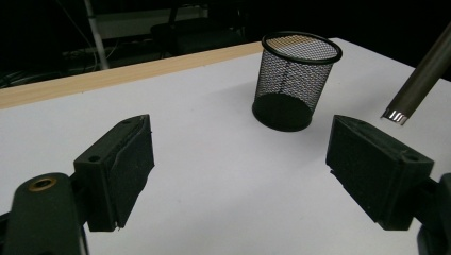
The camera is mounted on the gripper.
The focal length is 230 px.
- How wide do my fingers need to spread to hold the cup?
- around 3.0 inches
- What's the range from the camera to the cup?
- around 11.0 inches
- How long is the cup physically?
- around 4.9 inches
